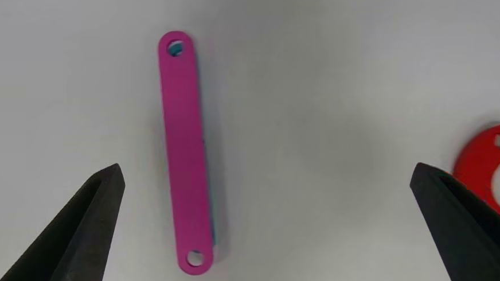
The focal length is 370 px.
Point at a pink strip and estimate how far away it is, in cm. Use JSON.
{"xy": [179, 70], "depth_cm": 19.5}
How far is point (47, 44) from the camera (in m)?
0.221
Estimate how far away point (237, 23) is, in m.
0.211
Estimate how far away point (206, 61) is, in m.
0.213
